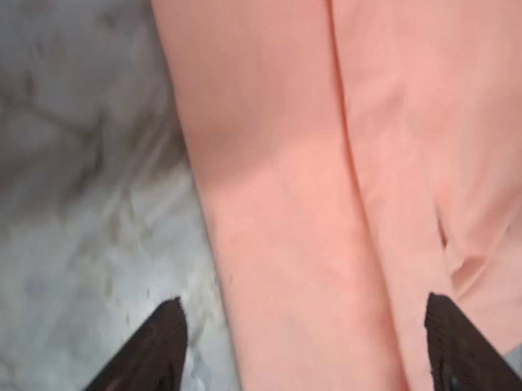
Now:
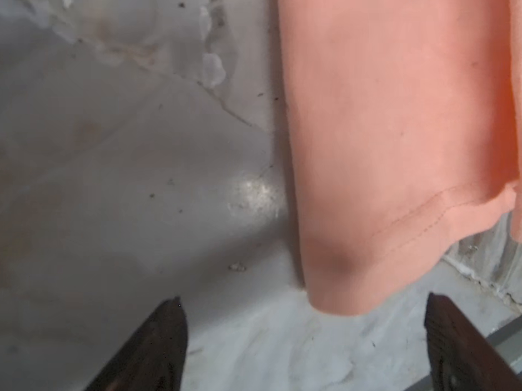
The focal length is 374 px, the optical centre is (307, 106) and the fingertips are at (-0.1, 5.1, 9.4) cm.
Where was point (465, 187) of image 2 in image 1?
out of view
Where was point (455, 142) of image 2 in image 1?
[374, 379]
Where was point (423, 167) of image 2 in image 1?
out of view
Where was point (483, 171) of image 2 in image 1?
out of view
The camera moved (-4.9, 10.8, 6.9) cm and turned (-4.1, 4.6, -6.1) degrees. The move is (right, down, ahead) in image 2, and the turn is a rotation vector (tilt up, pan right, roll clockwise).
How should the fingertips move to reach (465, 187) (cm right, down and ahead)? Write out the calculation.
Match in image 1: out of view, so can't triangulate
Depth ≈ 13.8 cm
Right of the camera ≈ 5.8 cm
Down from the camera ≈ 2.8 cm
Offset = (right, down, depth) - fingertips = (5.8, 2.8, 13.8) - (-0.1, 5.1, 9.4) = (5.9, -2.3, 4.4) cm
Would the fingertips close on that exact spot? no
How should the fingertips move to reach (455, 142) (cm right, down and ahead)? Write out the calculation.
Match in image 1: (374, 379)
Lens distortion: small, but non-square pixels can throw off triangulation
Depth ≈ 13.3 cm
Right of the camera = (x - centre x) · depth / focal length = (455 - 307) · 13.3 / 374 = 5.3 cm
Down from the camera = (y - centre y) · depth / focal length = (142 - 106) · 13.3 / 374 = 1.3 cm
Offset = (right, down, depth) - fingertips = (5.3, 1.3, 13.3) - (-0.1, 5.1, 9.4) = (5.4, -3.8, 3.9) cm
Would the fingertips close on that exact spot? no
